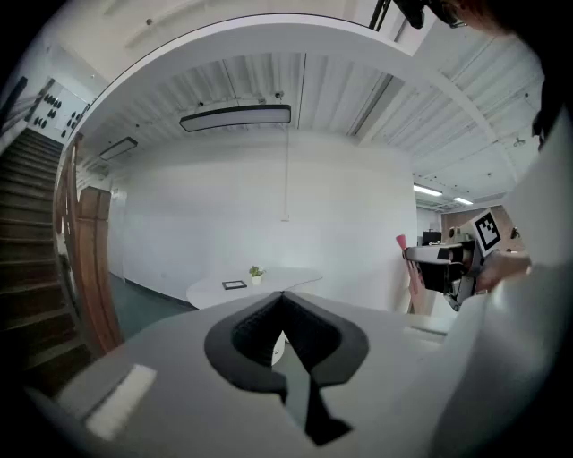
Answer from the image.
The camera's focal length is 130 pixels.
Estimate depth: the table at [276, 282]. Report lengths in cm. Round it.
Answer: From where the picture was taken, the table at [276, 282] is about 102 cm away.
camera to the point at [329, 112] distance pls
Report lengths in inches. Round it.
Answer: The point at [329, 112] lies at roughly 53 in from the camera.
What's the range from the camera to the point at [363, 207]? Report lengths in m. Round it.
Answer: The point at [363, 207] lies at roughly 1.60 m from the camera.
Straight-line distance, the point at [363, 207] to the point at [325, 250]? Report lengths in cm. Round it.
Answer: The distance of the point at [363, 207] from the point at [325, 250] is about 76 cm.
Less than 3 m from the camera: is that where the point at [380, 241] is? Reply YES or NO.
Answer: YES
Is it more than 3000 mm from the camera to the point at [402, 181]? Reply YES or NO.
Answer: NO
